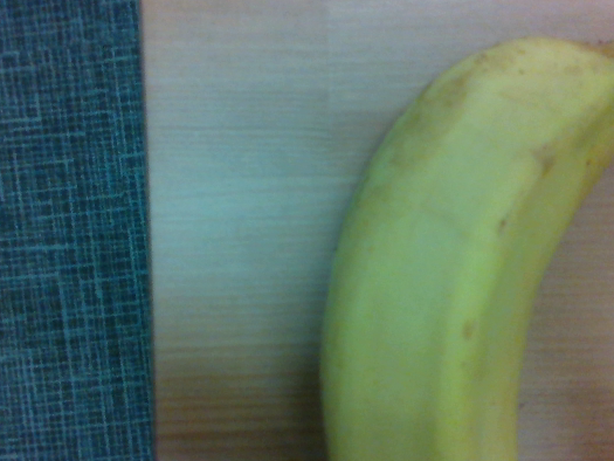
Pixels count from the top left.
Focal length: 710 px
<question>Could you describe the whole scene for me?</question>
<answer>A yellow-green banana with a few brown marks lies on a light wood-grain surface, running out of view at the right and bottom. Along the left side is a dark blue-grey area with a woven-looking pattern. The picture is a little soft and grainy.</answer>
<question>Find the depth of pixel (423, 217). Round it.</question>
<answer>11 cm</answer>
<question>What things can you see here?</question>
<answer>A banana, a wood-grain surface and a dark woven-looking surface.</answer>
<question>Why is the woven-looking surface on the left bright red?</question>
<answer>It isn't red; it's a dark blue-grey with lighter streaks.</answer>
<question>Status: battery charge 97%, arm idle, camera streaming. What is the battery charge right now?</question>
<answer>97%</answer>
